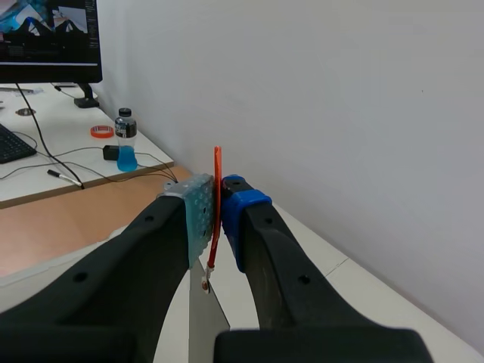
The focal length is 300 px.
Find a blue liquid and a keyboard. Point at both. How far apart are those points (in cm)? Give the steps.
Blue liquid: at (126, 159), depth ≈ 104.8 cm
Keyboard: at (13, 149), depth ≈ 101.8 cm
Offset across the image ≈ 38.7 cm
Depth offset = 104.8 - 101.8 = 3.0 cm
Total distance = sqrt(offset across the image^2 + depth offset^2) = sqrt(38.7^2 + 3.0^2) = 38.8 cm
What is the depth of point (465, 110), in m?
0.48
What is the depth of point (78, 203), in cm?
88.5
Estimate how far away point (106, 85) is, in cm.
151.1
